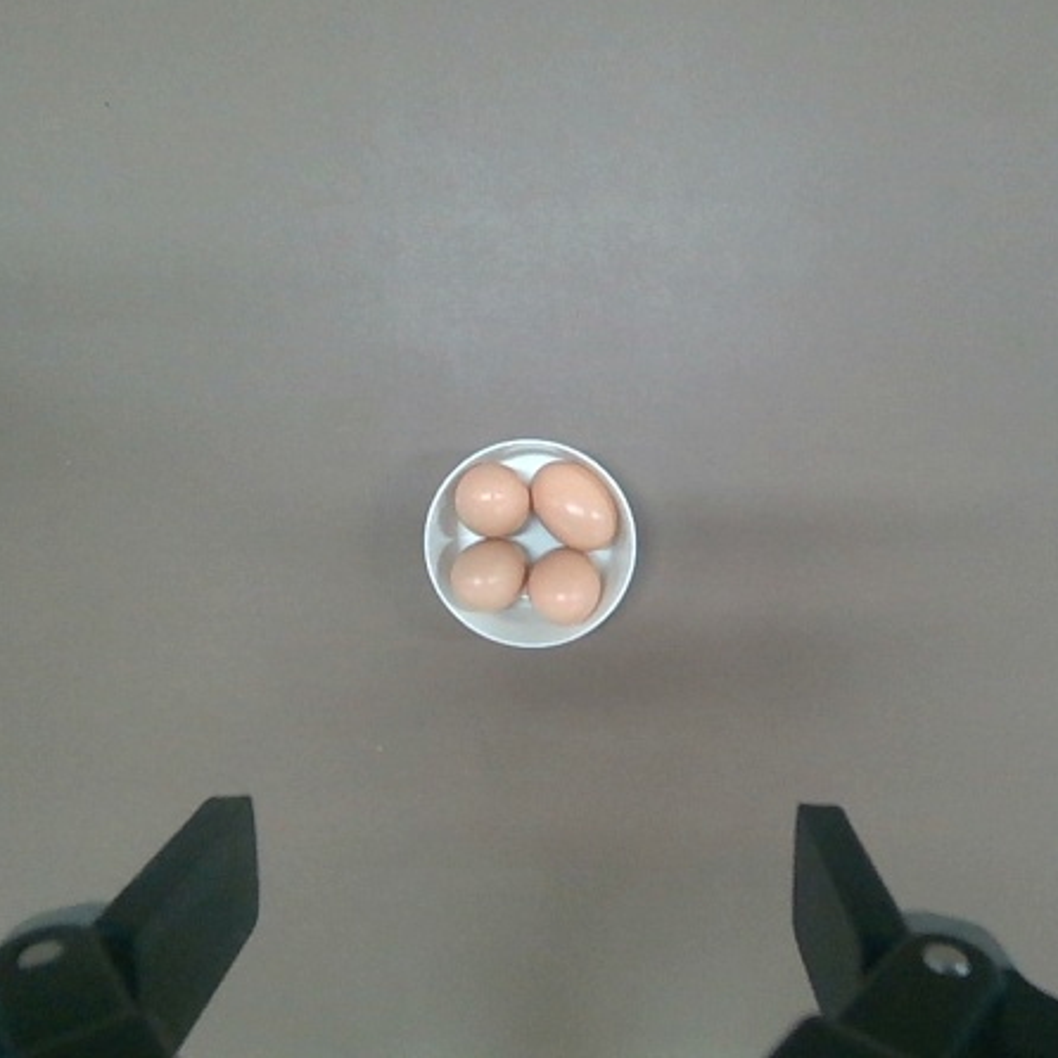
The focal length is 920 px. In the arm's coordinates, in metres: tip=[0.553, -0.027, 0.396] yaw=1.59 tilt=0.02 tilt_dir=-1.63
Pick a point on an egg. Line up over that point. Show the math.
Egg: pixel (570, 499)
Spot straight below the gripper: (582, 526)
Offset right in the picture ≈ -0.007 m
Offset up in the picture ≈ 0.015 m
Picture right, in the arm's axes = (cos(yaw), sin(yaw)) = (cos(1.59), sin(1.59)) = (-0.019, 1.000)
Picture up, in the arm's axes = (-sin(yaw), cos(yaw)) = (-1.000, -0.019)
Move = offset right * picture right + offset up * picture up = -0.007 * (-0.019, 1.000) + 0.015 * (-1.000, -0.019) = (-0.015, -0.007) m
Target = tip + move = (0.553, -0.027) + (-0.015, -0.007) = (0.538, -0.034) m
Distance to move = sqrt((-0.015)^2 + (-0.007)^2) = 0.017 m
Lined up already (within 0.02 m)? 0.017 < 0.02, so yes
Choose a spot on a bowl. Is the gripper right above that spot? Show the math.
Bowl: pixel (518, 625)
Spot straight below the gripper: (582, 526)
Offset right in the picture ≈ -0.038 m
Offset up in the picture ≈ -0.058 m
Picture right, in the arm's axes = (cos(yaw), sin(yaw)) = (cos(1.59), sin(1.59)) = (-0.019, 1.000)
Picture up, in the arm's axes = (-sin(yaw), cos(yaw)) = (-1.000, -0.019)
Move = offset right * picture right + offset up * picture up = -0.038 * (-0.019, 1.000) + (-0.058) * (-1.000, -0.019) = (0.059, -0.037) m
Target = tip + move = (0.553, -0.027) + (0.059, -0.037) = (0.612, -0.064) m
Distance to move = sqrt(0.059^2 + (-0.037)^2) = 0.070 m
Lined up (within 0.02 m)? 0.070 >= 0.02, so no
